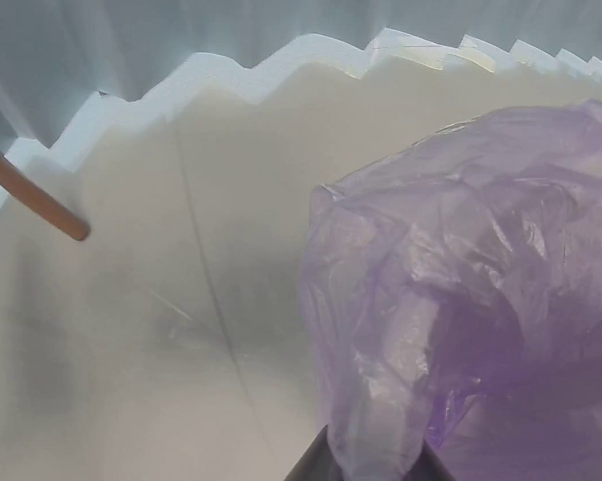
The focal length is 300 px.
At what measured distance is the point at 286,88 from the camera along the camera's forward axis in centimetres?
50.7

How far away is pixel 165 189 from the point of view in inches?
16.24

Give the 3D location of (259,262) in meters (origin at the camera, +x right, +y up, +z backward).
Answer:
(-0.049, -0.025, -0.356)

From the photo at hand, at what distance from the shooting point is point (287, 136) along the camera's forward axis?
0.450 metres

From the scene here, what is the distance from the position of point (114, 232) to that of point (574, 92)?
3.559 ft

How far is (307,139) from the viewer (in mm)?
446

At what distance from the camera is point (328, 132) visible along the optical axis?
0.452 m

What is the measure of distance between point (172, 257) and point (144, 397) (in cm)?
16.7

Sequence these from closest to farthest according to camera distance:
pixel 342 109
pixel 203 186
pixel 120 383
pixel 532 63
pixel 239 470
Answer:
pixel 239 470 → pixel 120 383 → pixel 203 186 → pixel 342 109 → pixel 532 63

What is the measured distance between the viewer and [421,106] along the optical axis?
0.486m

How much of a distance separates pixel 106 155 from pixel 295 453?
511mm

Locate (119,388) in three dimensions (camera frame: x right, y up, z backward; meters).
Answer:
(-0.214, -0.160, -0.293)

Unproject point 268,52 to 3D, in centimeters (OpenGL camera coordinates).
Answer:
(-6.8, 33.2, -48.8)

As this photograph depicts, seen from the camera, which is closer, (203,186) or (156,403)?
(156,403)

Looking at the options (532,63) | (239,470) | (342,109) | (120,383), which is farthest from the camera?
(532,63)

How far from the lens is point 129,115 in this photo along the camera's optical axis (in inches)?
19.40

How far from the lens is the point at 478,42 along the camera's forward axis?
58.1 cm

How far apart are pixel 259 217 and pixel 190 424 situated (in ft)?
0.835

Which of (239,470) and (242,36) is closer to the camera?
(239,470)

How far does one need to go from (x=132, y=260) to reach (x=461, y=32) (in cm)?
73.7

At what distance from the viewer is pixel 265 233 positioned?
14.72 inches

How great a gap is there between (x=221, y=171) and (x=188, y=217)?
3.24 inches

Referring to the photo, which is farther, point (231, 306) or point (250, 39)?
point (250, 39)
